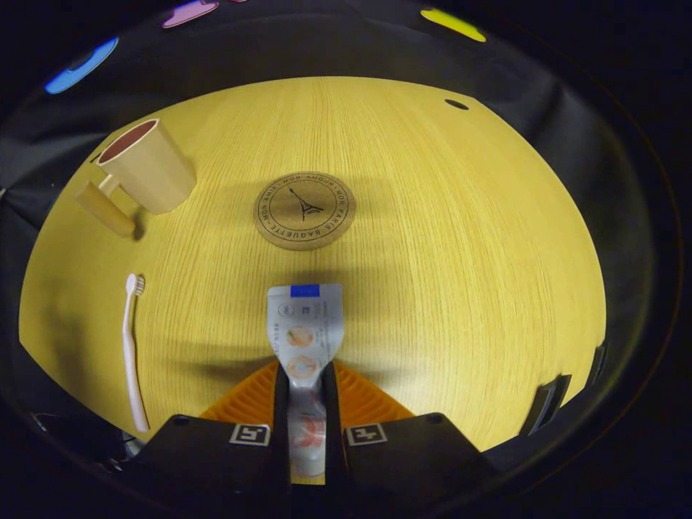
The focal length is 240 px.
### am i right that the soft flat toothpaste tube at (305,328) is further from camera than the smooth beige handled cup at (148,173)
no

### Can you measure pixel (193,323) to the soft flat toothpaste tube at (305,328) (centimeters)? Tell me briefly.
Around 11.1 cm, point to point.

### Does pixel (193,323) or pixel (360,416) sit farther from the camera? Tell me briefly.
Pixel (193,323) is the more distant one.

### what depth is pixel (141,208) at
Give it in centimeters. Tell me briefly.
Estimated at 20.7 cm.

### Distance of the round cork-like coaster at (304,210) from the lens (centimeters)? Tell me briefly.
Its depth is about 20.6 cm.

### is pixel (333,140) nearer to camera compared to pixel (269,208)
no

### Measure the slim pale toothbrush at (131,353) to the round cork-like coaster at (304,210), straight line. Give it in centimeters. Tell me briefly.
Roughly 23.7 cm in a straight line.

